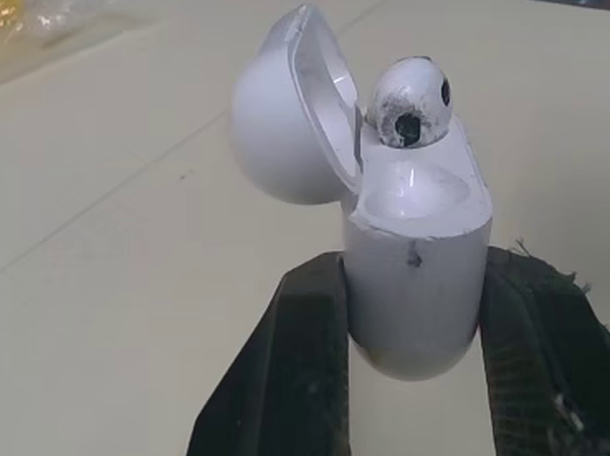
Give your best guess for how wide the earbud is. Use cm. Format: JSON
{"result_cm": 1.1}
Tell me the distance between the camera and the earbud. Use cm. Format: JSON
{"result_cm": 8.7}
